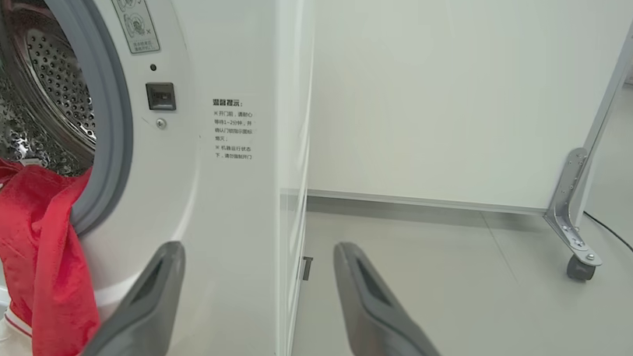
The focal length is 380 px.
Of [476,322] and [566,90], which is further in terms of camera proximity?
[566,90]

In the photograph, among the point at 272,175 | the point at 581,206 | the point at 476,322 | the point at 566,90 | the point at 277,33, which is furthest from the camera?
the point at 581,206

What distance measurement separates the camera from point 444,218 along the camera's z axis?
42.99 inches

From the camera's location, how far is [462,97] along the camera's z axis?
88.3 centimetres

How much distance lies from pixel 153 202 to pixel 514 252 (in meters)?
0.895

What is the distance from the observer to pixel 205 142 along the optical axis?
285 mm

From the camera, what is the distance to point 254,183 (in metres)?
0.300

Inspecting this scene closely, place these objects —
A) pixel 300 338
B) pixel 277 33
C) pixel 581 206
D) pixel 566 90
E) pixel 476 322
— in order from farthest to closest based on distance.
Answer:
pixel 581 206 > pixel 566 90 > pixel 476 322 > pixel 300 338 > pixel 277 33

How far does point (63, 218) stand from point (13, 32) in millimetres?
502

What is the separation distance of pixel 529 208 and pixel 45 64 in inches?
42.19

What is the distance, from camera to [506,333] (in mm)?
721

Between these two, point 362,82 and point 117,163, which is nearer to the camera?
point 117,163

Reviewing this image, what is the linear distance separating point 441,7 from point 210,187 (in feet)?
2.207

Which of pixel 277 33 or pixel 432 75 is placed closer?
pixel 277 33

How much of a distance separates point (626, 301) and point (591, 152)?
31.3cm

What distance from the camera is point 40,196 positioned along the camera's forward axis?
37.0 centimetres

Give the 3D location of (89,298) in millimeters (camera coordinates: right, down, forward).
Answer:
(-222, 115, 331)

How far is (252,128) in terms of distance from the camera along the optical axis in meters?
0.283

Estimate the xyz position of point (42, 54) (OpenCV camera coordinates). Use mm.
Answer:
(-479, -222, 637)

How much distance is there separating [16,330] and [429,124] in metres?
0.845

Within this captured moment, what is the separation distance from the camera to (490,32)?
0.827 meters

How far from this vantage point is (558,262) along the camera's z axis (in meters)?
0.947

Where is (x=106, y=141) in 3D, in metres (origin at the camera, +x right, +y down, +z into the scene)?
(-0.173, -0.033, 0.300)
